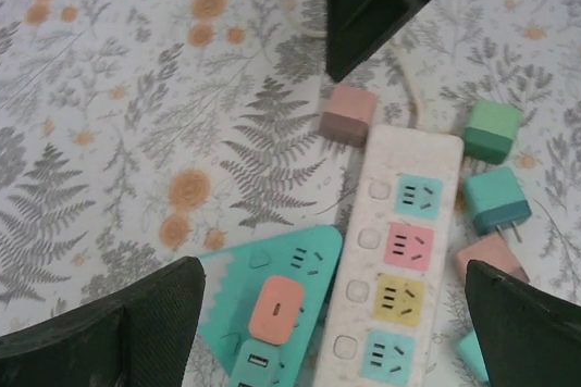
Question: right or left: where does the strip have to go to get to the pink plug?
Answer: Left

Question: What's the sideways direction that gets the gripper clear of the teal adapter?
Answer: Right

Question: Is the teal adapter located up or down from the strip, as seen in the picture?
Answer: Down

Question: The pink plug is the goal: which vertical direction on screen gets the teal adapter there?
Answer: Up

